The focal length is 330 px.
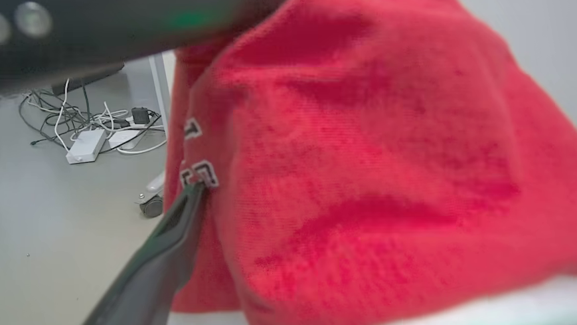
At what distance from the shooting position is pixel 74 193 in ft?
3.13

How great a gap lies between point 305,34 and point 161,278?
6.1cm

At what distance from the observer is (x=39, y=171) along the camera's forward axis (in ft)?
3.46

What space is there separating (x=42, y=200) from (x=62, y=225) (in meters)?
0.17

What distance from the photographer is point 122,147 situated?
3.920 ft

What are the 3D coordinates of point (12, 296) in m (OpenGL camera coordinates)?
(-0.604, -0.293, -0.645)

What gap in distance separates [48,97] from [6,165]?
66.2 centimetres

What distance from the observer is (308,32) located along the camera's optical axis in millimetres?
68

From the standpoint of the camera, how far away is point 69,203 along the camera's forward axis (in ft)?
3.00

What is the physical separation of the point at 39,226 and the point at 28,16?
103.6 centimetres

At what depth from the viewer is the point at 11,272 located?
0.70 metres

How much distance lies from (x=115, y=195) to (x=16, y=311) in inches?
15.60

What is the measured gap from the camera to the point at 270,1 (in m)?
0.07

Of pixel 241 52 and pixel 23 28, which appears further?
pixel 241 52

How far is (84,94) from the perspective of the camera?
5.455 feet

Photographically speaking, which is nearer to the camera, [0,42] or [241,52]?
[0,42]

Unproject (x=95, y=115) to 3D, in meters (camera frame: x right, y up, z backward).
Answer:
(-0.880, 0.215, -1.430)

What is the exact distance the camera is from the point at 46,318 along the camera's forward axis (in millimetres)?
607

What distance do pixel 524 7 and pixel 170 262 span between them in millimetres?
623

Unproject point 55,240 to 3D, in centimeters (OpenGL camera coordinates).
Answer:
(-60.3, -20.2, -78.6)
